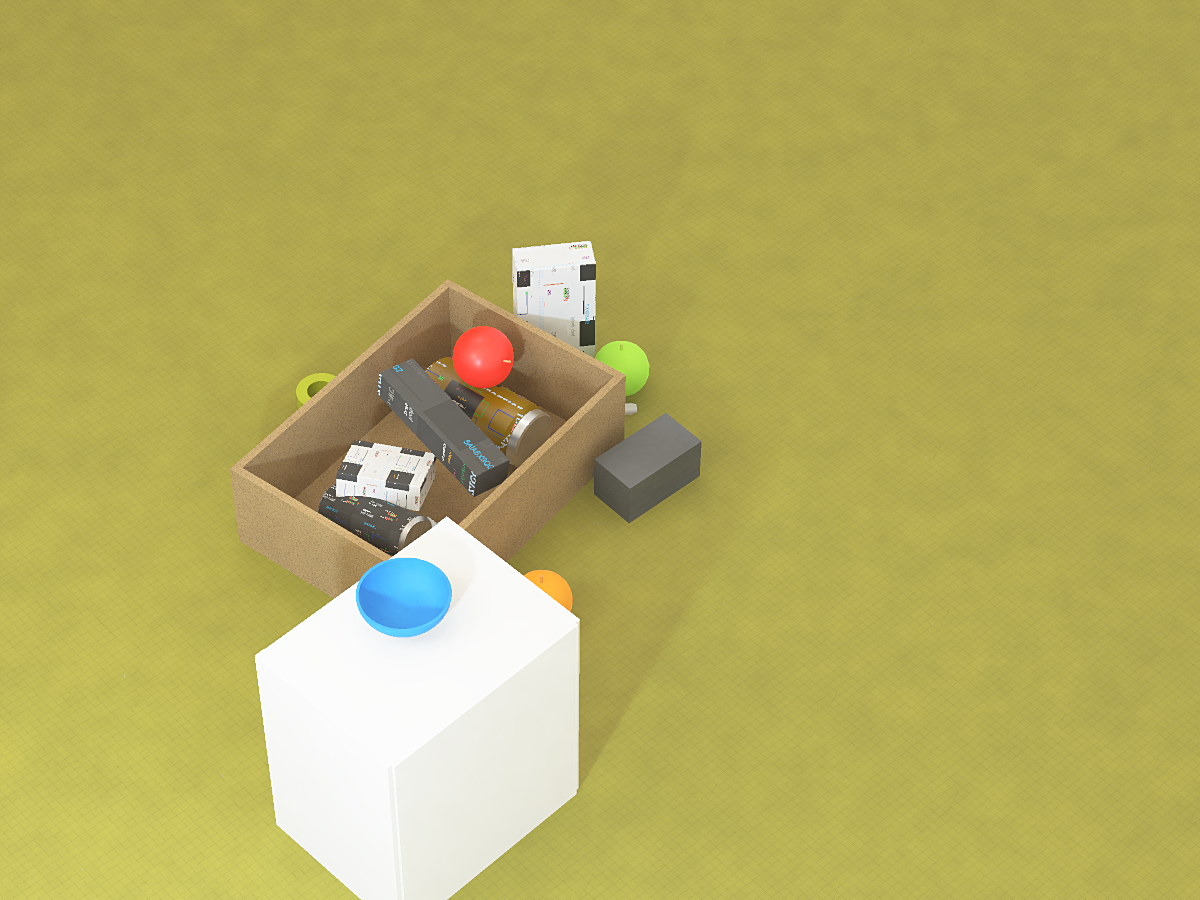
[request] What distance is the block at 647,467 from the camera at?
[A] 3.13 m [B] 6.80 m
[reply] [A]
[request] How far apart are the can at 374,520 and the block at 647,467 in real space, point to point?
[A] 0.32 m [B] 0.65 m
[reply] [A]
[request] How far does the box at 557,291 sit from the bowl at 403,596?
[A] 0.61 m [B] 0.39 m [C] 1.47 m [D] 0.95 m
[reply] [A]
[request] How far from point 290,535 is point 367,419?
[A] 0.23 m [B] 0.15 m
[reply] [A]
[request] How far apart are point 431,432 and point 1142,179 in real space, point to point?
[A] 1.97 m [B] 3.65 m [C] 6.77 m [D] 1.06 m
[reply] [D]
